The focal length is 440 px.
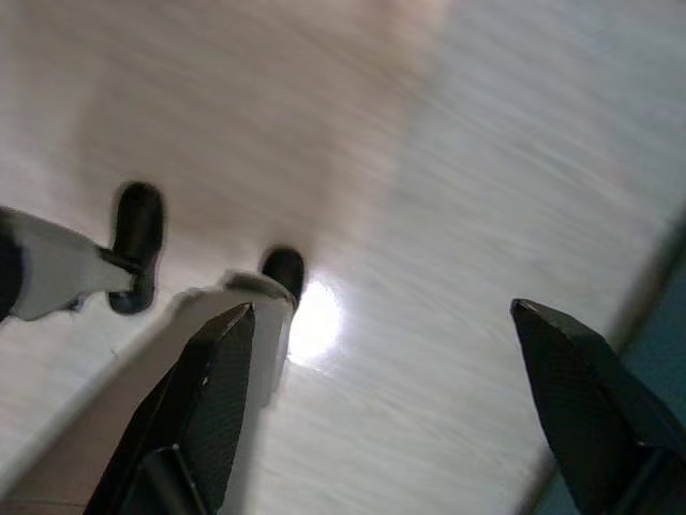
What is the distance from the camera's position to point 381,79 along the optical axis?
1.874ft

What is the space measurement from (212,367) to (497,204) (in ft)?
1.845

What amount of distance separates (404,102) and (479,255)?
229 millimetres

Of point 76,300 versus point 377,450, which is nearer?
point 76,300

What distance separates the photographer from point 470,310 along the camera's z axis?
1.966 ft

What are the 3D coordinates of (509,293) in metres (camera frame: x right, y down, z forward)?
(0.230, 0.059, 0.600)

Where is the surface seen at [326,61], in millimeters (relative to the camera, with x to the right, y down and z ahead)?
(-22, -247, 567)

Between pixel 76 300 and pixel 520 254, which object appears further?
pixel 520 254

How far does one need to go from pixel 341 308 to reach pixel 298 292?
2.49 inches

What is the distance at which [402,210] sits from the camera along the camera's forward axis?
22.98 inches

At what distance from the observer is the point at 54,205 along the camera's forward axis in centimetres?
56.7

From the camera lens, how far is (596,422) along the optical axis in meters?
0.075

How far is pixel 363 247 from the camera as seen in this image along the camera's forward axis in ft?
1.923

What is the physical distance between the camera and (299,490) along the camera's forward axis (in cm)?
61.4

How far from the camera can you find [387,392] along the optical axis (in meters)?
0.608

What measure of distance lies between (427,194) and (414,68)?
0.548 feet

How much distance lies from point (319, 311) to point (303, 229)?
11.4cm

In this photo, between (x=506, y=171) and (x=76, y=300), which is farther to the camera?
(x=506, y=171)

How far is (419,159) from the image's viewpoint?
580mm

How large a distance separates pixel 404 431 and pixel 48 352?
49.3cm

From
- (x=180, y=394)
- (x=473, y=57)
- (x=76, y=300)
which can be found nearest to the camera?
(x=180, y=394)

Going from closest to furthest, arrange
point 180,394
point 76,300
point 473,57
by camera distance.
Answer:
point 180,394 < point 76,300 < point 473,57

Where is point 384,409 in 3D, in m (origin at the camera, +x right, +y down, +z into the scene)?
(0.058, 0.223, 0.610)
